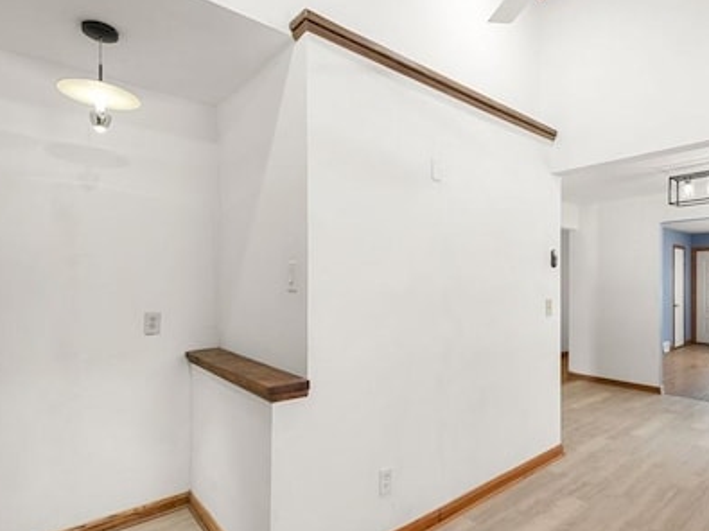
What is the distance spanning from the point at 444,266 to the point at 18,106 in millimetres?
2272

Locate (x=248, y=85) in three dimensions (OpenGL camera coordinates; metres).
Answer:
(-0.55, 0.98, -2.51)

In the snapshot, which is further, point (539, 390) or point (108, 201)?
point (539, 390)

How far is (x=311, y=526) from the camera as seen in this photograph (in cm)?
188

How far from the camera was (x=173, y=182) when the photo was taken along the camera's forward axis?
2.73 meters

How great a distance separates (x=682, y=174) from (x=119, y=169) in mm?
4915

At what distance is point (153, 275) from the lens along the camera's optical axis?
104 inches

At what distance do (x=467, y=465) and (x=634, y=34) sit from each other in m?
3.01

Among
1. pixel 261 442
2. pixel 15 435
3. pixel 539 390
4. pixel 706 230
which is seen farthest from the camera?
pixel 706 230

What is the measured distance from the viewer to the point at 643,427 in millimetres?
3718

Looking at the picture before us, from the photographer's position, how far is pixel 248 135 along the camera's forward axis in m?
2.48

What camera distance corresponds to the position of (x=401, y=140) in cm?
227

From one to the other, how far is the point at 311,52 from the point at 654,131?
222cm

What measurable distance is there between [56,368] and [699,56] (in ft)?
13.3

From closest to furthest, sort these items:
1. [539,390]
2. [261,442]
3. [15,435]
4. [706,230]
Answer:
1. [261,442]
2. [15,435]
3. [539,390]
4. [706,230]

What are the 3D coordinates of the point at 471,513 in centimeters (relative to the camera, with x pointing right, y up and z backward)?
(71, -148, -241)

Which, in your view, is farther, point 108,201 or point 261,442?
point 108,201

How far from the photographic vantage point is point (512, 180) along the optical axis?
9.45ft

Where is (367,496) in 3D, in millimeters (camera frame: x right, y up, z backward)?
(76, -1137, -2056)

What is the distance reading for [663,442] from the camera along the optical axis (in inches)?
132

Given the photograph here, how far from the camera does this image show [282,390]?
1.78 m

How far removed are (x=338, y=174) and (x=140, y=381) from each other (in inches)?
66.2

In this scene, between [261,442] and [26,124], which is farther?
[26,124]
